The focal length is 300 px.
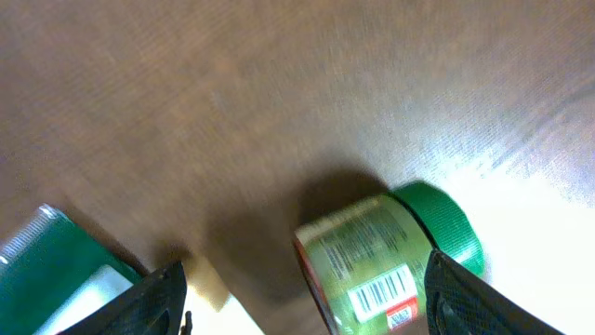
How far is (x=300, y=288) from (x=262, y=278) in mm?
27

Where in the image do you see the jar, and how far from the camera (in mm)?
(373,265), 141 mm

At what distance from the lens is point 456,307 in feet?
0.235

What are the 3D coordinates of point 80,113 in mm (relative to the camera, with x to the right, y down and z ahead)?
(-124, -31, 170)

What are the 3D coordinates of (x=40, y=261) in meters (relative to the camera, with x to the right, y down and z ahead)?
(-0.146, 0.053, 0.169)

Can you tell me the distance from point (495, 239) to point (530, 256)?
0.127ft

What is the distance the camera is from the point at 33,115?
0.166m

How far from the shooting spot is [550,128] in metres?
0.235

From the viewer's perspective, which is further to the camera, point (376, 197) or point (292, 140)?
point (292, 140)

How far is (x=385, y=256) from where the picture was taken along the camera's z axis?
0.470 feet

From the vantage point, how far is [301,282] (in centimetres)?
20.5

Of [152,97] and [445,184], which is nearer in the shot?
[152,97]

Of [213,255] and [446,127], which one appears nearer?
[213,255]

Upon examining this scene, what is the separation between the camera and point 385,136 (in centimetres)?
20.8

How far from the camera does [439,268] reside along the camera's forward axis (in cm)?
8.3

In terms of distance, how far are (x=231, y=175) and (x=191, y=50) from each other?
7.8cm

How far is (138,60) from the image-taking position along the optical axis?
17.4 centimetres

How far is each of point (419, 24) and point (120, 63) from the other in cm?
19.3
